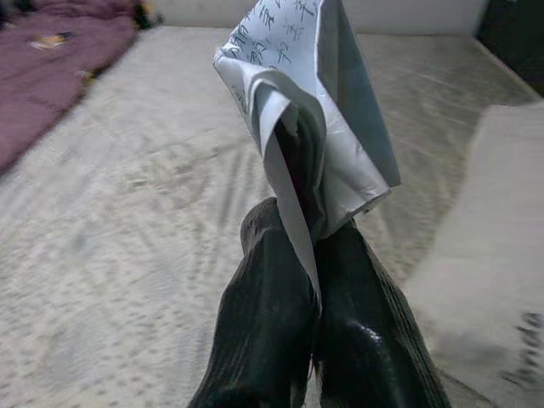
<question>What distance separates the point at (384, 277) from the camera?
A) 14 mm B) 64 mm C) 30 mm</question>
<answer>B</answer>
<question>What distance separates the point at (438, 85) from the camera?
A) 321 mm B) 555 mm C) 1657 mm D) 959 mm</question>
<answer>D</answer>
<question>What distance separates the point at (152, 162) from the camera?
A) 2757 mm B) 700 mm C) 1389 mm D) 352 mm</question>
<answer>B</answer>
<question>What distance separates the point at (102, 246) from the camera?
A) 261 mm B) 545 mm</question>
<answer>B</answer>
